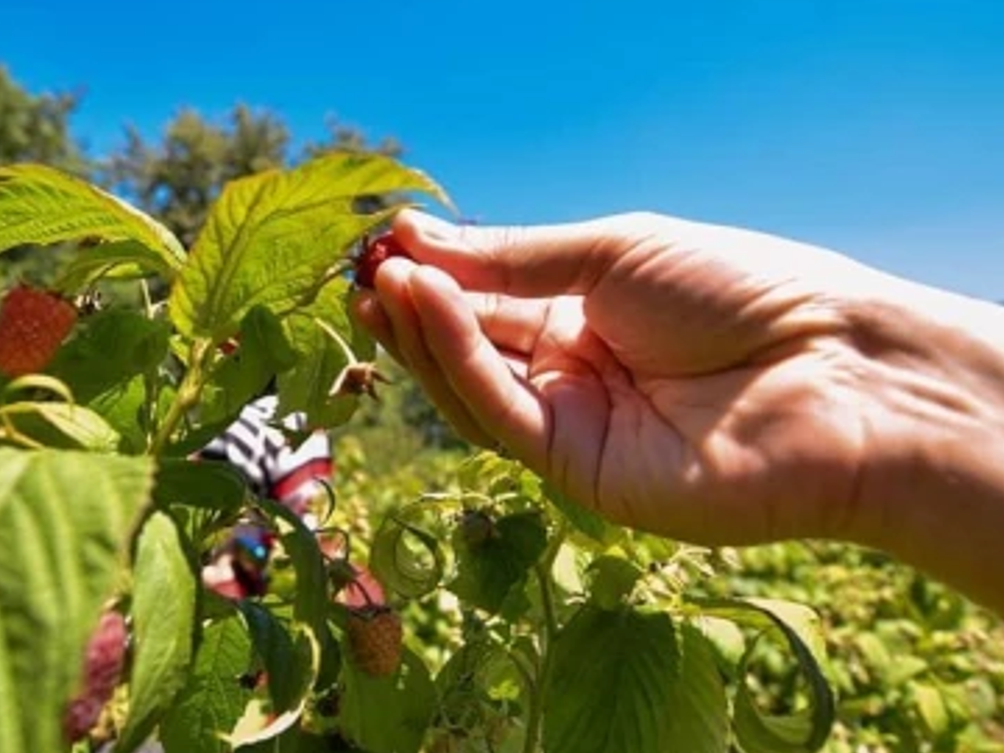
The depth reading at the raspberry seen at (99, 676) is 209 millimeters.
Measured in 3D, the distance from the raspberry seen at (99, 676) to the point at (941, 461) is 243 millimeters.
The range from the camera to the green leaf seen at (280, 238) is 265 millimeters.
